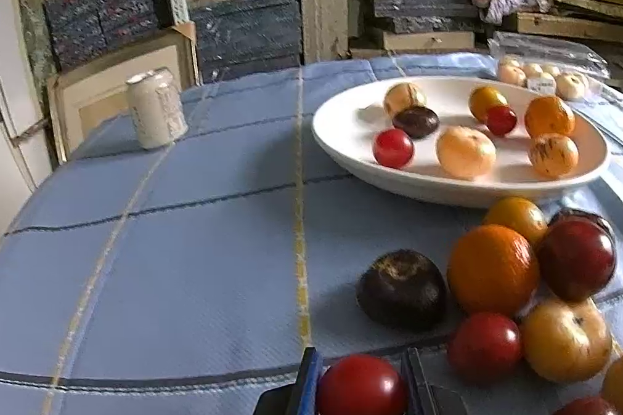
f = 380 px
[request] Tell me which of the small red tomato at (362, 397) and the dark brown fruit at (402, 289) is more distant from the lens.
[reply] The dark brown fruit lies farther out.
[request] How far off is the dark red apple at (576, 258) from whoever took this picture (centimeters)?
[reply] Estimated at 15.0 centimeters.
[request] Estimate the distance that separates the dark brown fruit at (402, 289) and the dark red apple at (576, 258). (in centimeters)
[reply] About 8.3 centimeters apart.
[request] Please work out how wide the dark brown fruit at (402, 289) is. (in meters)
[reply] Something like 0.045 meters.
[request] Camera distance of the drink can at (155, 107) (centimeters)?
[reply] Around 36.0 centimeters.
